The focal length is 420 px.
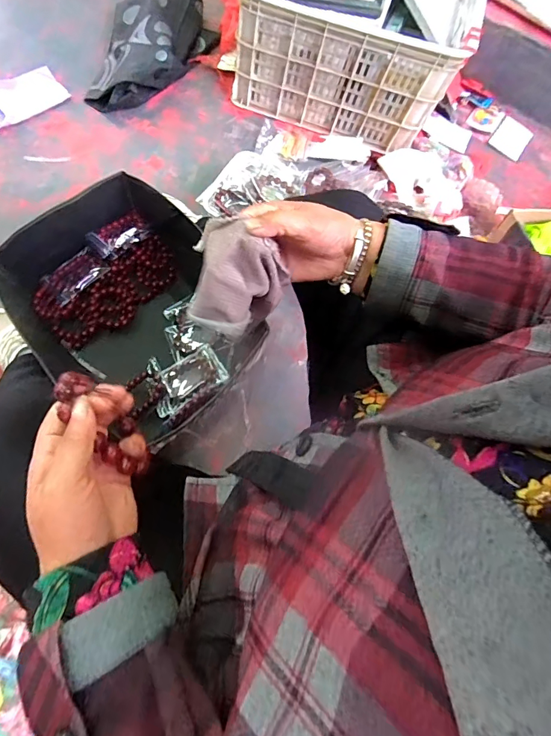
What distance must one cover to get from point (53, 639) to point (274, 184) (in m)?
0.751

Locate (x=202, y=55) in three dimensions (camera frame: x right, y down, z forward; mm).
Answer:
(-209, -893, 1024)

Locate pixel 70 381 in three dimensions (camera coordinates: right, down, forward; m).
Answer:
(-0.157, 0.005, 0.316)

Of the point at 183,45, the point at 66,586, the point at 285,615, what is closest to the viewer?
the point at 285,615

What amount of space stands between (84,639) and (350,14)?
98.9 centimetres

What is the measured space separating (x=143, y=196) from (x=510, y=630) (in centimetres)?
75.8

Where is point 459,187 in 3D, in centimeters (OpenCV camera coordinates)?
(43.8, -44.9, 99.7)

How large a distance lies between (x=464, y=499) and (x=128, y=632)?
19.8cm

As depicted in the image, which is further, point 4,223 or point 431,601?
point 4,223

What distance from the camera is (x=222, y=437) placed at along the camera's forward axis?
82.0cm

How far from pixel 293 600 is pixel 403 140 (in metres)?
1.053

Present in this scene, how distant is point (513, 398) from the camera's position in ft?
0.711

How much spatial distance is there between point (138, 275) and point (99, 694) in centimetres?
69.7

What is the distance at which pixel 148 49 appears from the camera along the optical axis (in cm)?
87.7

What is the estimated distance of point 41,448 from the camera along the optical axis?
0.969 feet

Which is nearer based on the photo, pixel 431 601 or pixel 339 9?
pixel 431 601

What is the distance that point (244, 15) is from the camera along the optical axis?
2.529ft

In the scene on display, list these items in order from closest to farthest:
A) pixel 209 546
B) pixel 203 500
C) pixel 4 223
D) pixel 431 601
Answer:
pixel 431 601, pixel 209 546, pixel 203 500, pixel 4 223

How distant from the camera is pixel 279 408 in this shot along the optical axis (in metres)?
0.840

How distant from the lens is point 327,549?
9.87 inches

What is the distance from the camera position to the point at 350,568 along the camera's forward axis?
236 millimetres

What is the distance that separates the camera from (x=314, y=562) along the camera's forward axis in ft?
0.823

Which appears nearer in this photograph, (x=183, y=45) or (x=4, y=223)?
(x=4, y=223)
